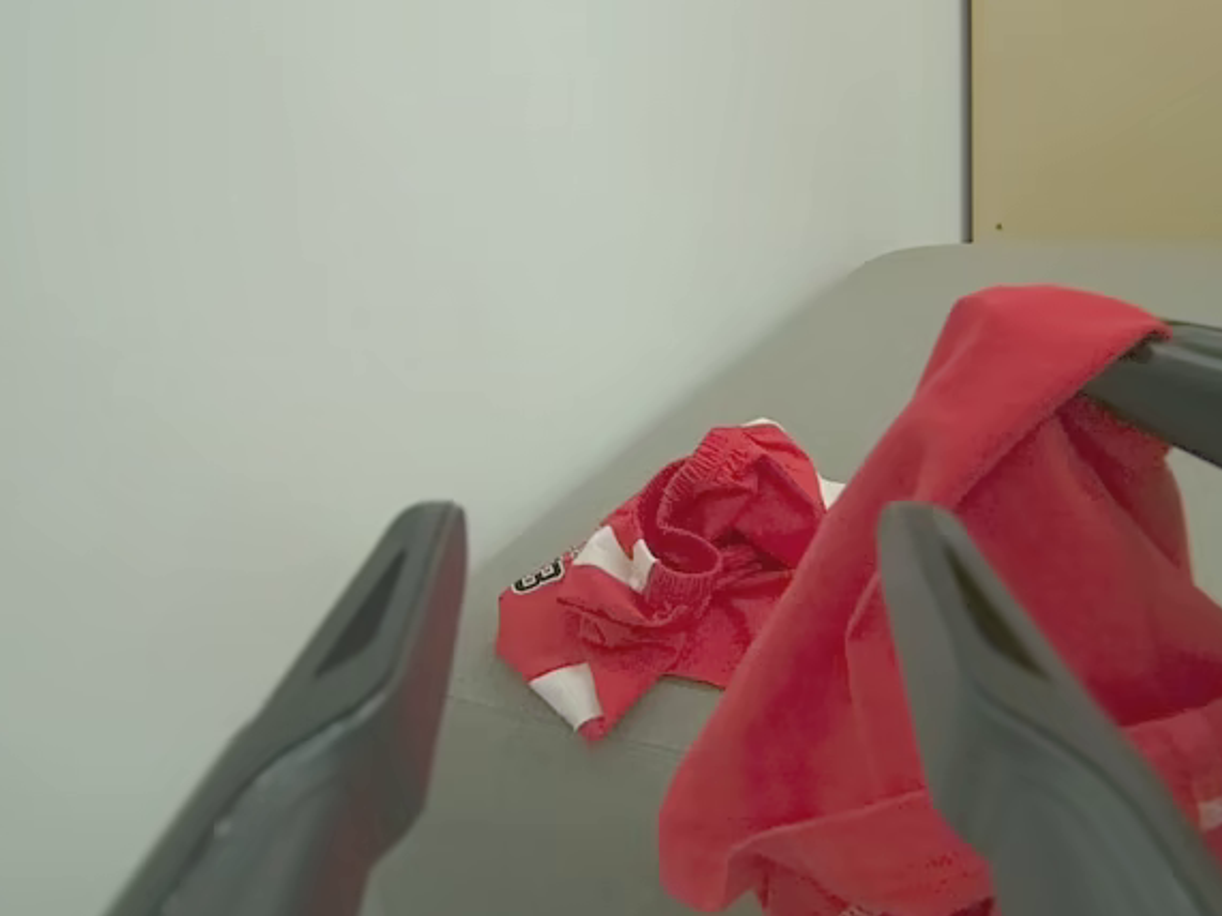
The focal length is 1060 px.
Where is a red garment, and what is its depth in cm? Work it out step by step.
Location: (640, 611)
Opposite edges: (539, 694), (818, 481)
Apparent span = sqrt((818 - 539)^2 + (694 - 481)^2) = 351 px
Physical span ≈ 18.7 cm
Distance = focal length * physical span / apparent span = 1060 * 18.7 / 351 = 56.5 cm
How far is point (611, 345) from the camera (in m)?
0.916
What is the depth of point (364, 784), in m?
0.084
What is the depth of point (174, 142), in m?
0.540
